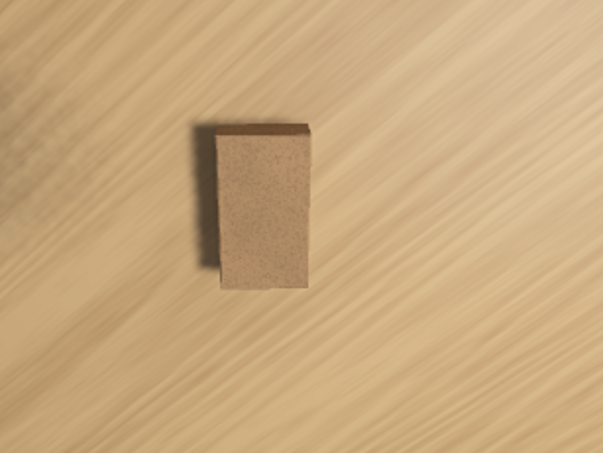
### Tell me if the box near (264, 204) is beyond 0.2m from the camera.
yes

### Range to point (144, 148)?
0.335m

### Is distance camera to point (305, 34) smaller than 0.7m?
yes

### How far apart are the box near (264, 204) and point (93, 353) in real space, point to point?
0.129m

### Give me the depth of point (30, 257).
0.349m

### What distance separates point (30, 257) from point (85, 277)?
0.028m

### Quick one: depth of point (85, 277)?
0.354m

